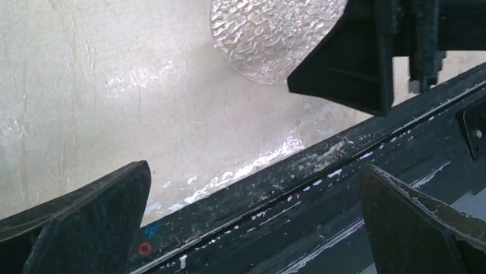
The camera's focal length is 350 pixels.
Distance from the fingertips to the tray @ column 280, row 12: 22.7 cm.
